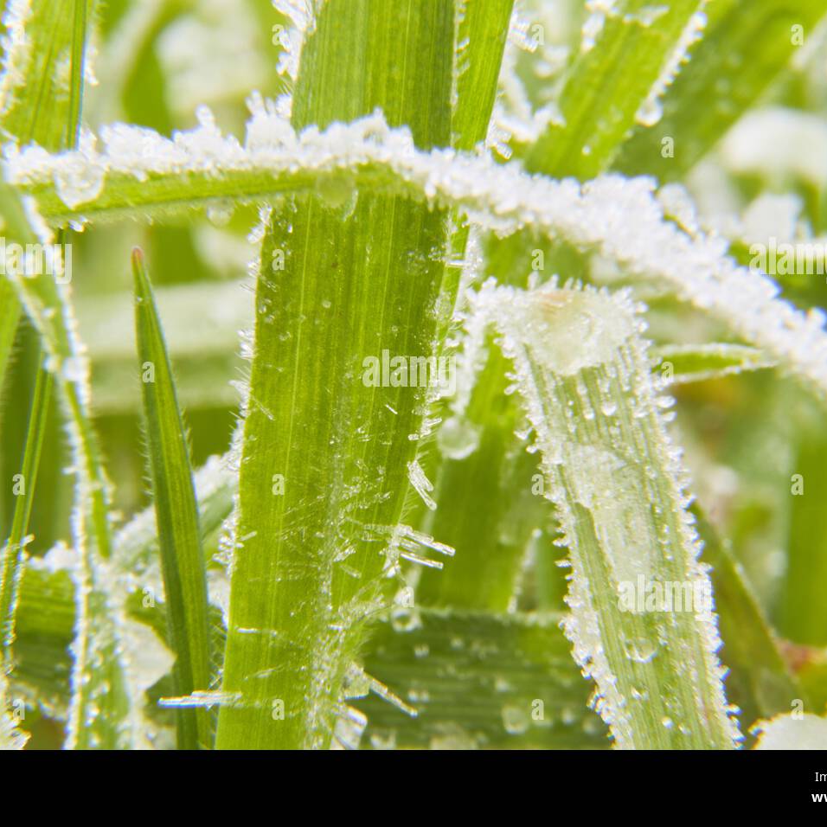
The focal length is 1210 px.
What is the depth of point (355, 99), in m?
0.062
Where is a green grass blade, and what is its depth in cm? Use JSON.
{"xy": [91, 524], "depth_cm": 6.1}
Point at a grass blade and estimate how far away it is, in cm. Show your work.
Location: (176, 513)
Edge pixels: (138, 250), (202, 743)
Apparent size = √((202 − 138)² + (743 − 250)²) = 497 px
True size ≈ 2.6 cm
Distance = focal length × true size / apparent size = 1210 × 2.6 / 497 = 6.3 cm
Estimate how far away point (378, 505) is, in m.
0.064
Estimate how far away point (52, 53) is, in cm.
6.9
